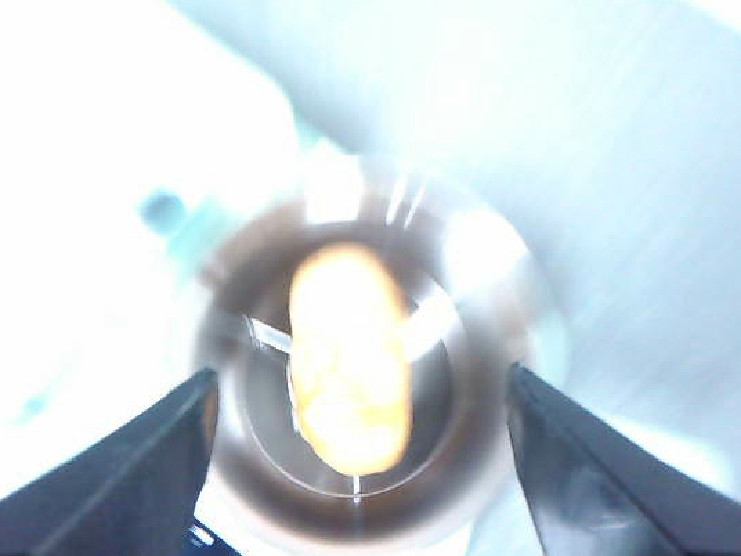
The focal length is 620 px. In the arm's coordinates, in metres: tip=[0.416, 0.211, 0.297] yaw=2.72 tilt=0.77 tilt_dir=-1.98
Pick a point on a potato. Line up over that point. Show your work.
Potato: pixel (368, 404)
Spot straight below the gripper: (361, 441)
Offset right in the image: about 0.002 m
Offset up in the image: about 0.012 m
Image right, in the arm's axes = (cos(yaw), sin(yaw)) = (cos(2.72), sin(2.72)) = (-0.912, 0.409)
Image up, in the arm's axes = (-sin(yaw), cos(yaw)) = (-0.409, -0.912)
Move = offset right * image right + offset up * image up = 0.002 * (-0.912, 0.409) + 0.012 * (-0.409, -0.912) = (-0.007, -0.010) m
New position = tip + move = (0.416, 0.211) + (-0.007, -0.010) = (0.409, 0.201) m
Length of the move = sqrt((-0.007)^2 + (-0.010)^2) = 0.012 m
Lined up before the move (within 0.02 m)? 0.012 < 0.02, so yes
